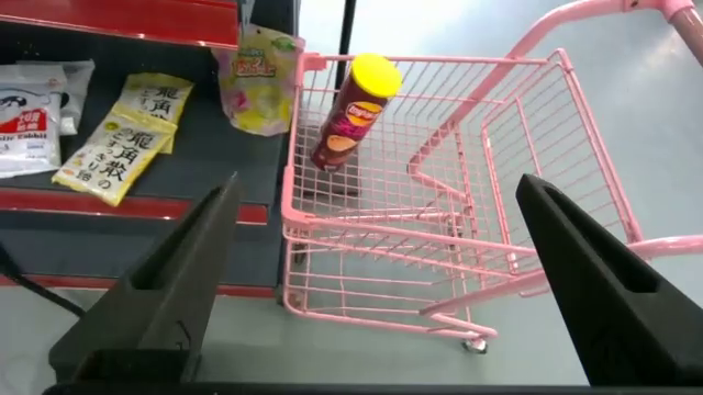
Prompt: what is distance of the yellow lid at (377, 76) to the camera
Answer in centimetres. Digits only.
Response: 46.5

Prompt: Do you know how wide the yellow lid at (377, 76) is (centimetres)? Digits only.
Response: 6.9

